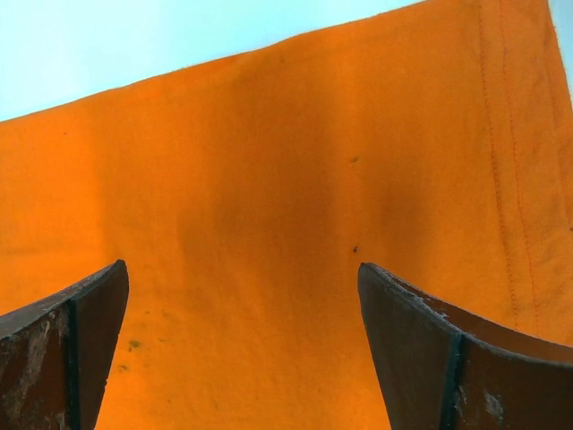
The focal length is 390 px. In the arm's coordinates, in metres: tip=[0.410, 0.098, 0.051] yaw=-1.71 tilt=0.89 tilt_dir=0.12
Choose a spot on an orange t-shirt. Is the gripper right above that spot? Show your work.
Orange t-shirt: pixel (370, 142)
Going straight down, the gripper lands at: (263, 260)
Offset right in the picture ~ 0.047 m
Offset up in the picture ~ 0.052 m
Picture right, in the arm's axes = (cos(yaw), sin(yaw)) = (cos(-1.71), sin(-1.71)) = (-0.139, -0.990)
Picture up, in the arm's axes = (-sin(yaw), cos(yaw)) = (0.990, -0.139)
Move = offset right * picture right + offset up * picture up = 0.047 * (-0.139, -0.990) + 0.052 * (0.990, -0.139) = (0.045, -0.054) m
Goal = tip + move = (0.410, 0.098) + (0.045, -0.054) = (0.455, 0.044) m
Distance to move = sqrt(0.045**2 + (-0.054)**2) = 0.070 m
Lined up (within 0.02 m)? 0.070 >= 0.02, so no
